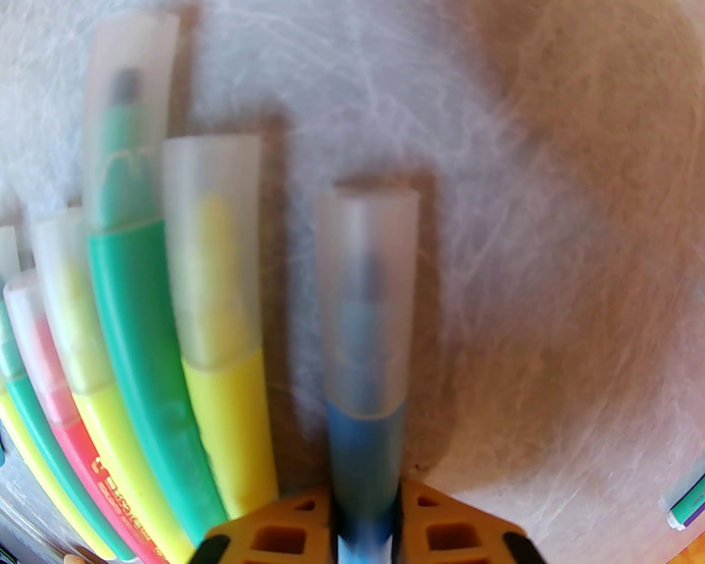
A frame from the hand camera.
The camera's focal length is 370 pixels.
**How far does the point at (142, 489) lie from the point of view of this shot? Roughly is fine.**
approximately 7 centimeters

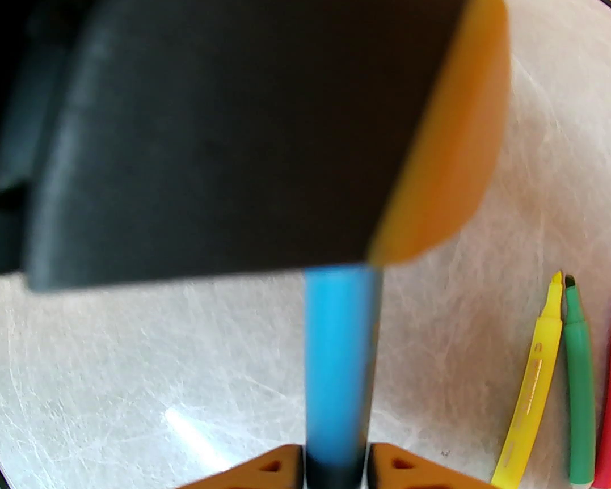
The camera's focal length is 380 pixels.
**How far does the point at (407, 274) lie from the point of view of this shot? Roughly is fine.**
approximately 18 centimeters

